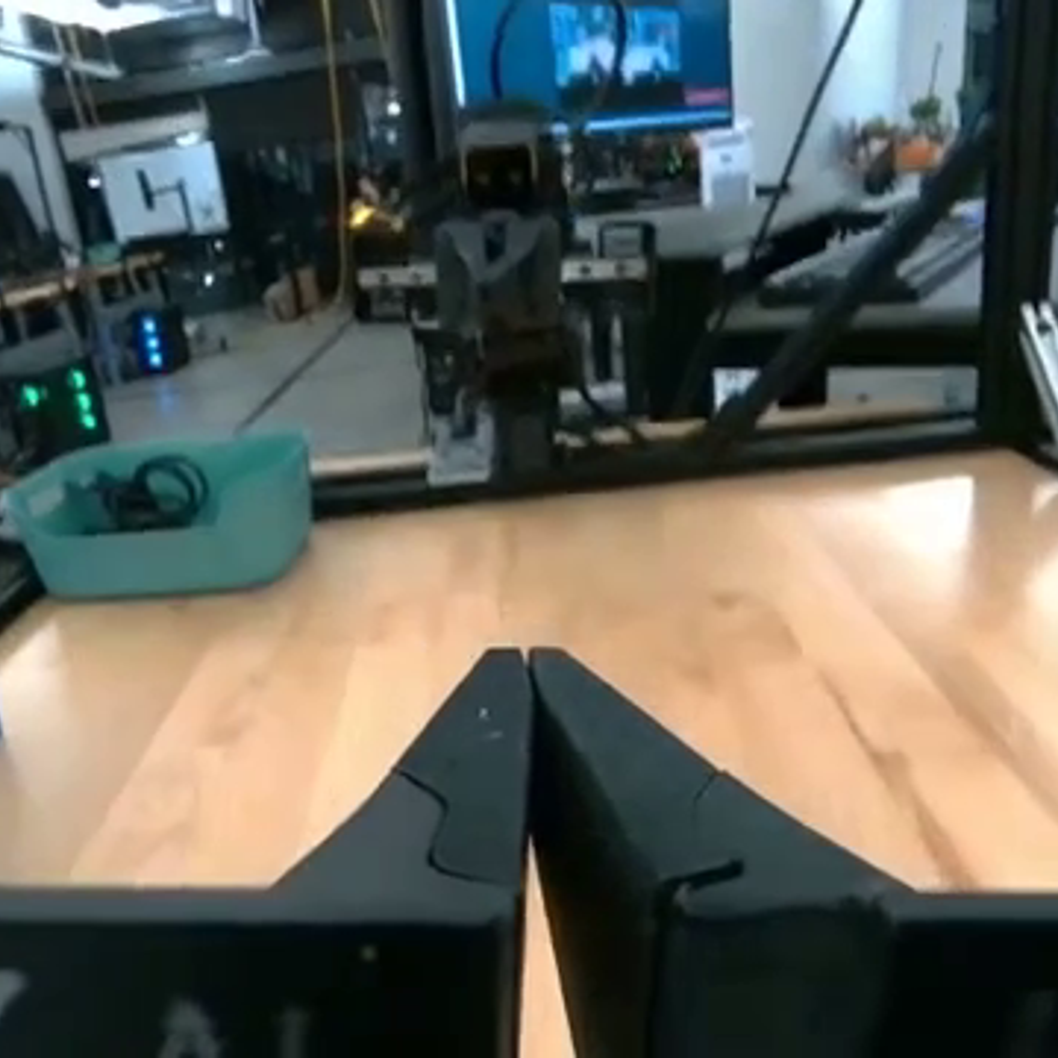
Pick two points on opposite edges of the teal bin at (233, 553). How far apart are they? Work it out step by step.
True size ~ 19.9 cm
Edges: (17, 527), (310, 509)
Apparent size = sqrt((310 - 17)**2 + (527 - 509)**2) = 294 px
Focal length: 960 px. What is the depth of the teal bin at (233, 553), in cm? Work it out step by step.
Distance from the camera = focal length * true size / apparent size = 960 * 19.9 / 294 = 65.0 cm
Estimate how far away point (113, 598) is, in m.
0.663
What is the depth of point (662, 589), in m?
0.558
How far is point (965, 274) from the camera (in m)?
0.888
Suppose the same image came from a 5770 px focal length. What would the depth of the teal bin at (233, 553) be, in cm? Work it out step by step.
Distance from the camera = focal length * true size / apparent size = 5770 * 19.9 / 294 = 390.6 cm
